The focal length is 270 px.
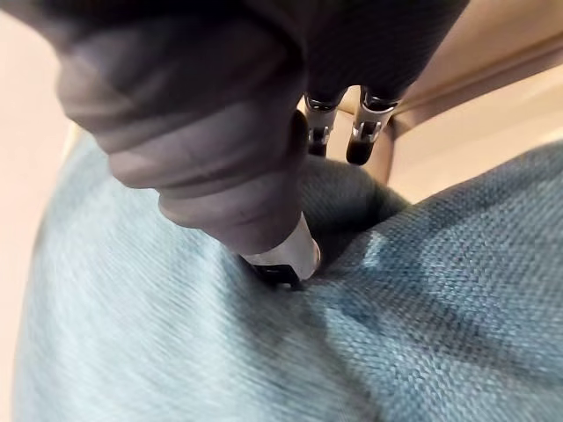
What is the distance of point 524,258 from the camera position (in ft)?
0.258

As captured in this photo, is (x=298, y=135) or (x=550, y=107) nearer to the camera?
(x=298, y=135)

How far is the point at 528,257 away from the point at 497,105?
15.9 cm

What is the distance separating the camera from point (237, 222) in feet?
0.248

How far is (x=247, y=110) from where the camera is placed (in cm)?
5.2

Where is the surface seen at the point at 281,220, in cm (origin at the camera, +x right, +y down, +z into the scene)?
(0.2, 0.0, 8.0)

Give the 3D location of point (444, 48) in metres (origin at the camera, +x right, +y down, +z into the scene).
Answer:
(0.111, -0.113, 0.171)

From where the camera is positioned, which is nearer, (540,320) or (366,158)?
(540,320)

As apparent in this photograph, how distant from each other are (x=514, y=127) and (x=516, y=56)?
1.69 inches

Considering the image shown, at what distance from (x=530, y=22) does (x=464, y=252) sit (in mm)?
154

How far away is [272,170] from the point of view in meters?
0.071

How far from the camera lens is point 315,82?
8.8 cm

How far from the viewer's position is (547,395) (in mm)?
65

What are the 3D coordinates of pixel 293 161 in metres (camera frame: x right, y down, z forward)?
(0.005, -0.017, 0.073)

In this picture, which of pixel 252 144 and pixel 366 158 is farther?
pixel 366 158

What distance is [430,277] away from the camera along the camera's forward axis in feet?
0.276

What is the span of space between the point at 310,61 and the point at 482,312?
0.090 m

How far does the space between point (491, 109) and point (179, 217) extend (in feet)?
0.728

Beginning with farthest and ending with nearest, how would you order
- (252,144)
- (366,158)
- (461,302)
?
1. (366,158)
2. (461,302)
3. (252,144)

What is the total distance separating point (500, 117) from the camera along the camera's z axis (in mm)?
178

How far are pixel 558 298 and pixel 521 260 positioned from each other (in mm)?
13

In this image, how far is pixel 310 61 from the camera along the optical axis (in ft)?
0.244

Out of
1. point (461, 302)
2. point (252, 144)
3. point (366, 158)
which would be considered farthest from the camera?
point (366, 158)
